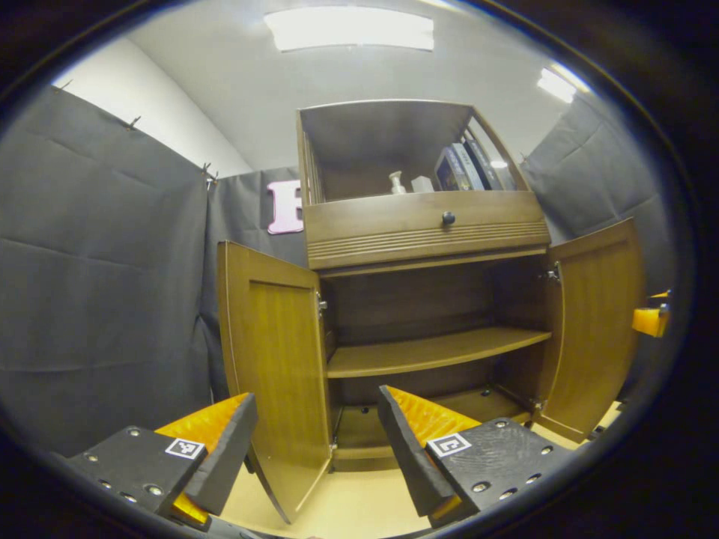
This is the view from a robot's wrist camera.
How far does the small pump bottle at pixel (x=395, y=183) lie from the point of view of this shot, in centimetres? 36.5
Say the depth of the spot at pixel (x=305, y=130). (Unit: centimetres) 32.6
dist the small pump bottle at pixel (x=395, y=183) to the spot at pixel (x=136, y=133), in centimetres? 59.5
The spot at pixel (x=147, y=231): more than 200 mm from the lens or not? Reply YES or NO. YES.
